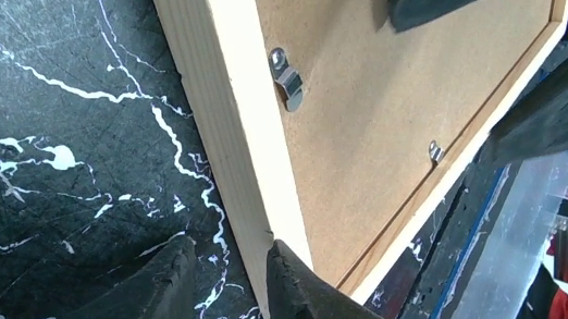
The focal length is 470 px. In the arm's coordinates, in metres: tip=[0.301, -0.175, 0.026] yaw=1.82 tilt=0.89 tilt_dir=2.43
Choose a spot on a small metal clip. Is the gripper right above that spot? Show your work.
Small metal clip: pixel (285, 76)
Spot straight below the gripper: (203, 234)
Gap right in the image ≈ 0.024 m
Gap up in the image ≈ 0.050 m
Image right, in the arm's axes = (cos(yaw), sin(yaw)) = (cos(1.82), sin(1.82)) = (-0.247, 0.969)
Image up, in the arm's axes = (-sin(yaw), cos(yaw)) = (-0.969, -0.247)
Move = gap right × image right + gap up × image up = 0.024 × (-0.247, 0.969) + 0.050 × (-0.969, -0.247) = (-0.054, 0.011) m
Goal = tip + move = (0.301, -0.175) + (-0.054, 0.011) = (0.247, -0.164) m
Length of the move = √((-0.054)² + 0.011²) = 0.055 m
Lined up (within 0.02 m)? 0.055 ≥ 0.02, so no
